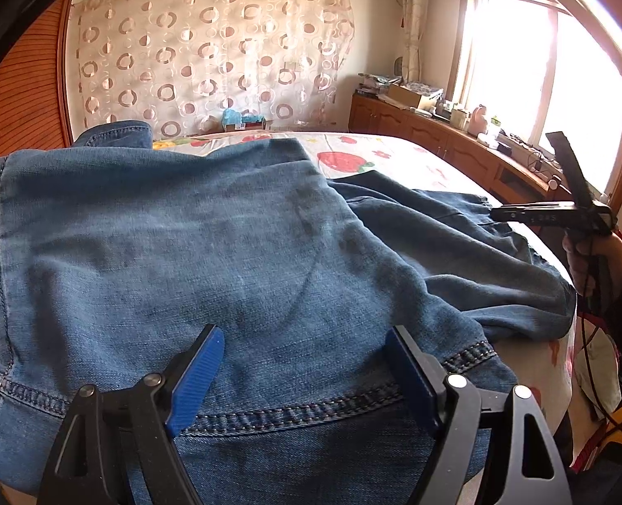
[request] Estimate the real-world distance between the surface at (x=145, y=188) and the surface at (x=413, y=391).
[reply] 20.2 cm.
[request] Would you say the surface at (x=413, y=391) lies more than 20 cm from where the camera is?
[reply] Nope.
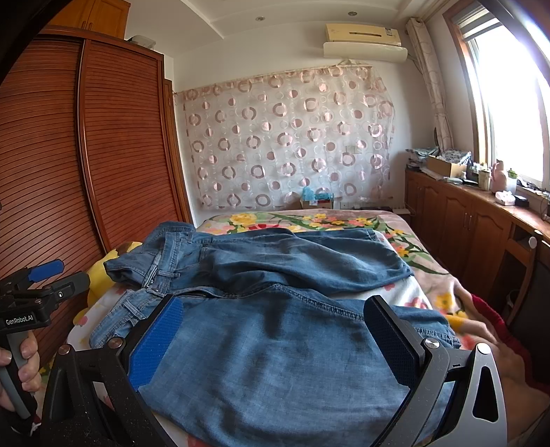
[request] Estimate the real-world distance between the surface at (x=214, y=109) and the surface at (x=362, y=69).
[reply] 163.1 cm.
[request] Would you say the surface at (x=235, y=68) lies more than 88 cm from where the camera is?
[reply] Yep.
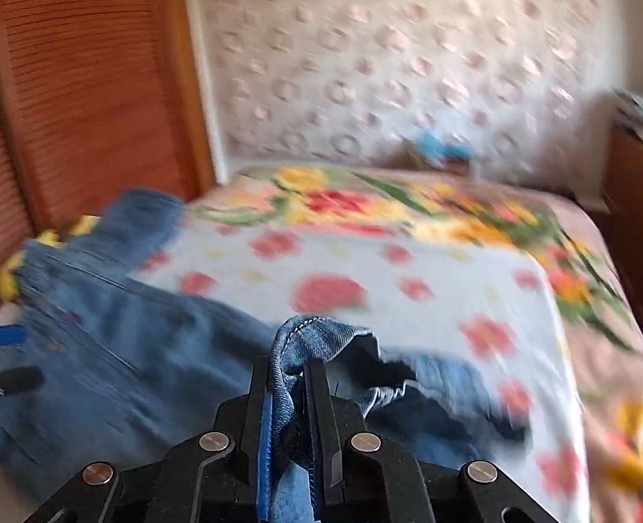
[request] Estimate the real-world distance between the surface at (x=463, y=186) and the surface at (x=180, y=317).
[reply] 134.4 cm.
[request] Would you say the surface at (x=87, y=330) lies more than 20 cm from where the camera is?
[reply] Yep.
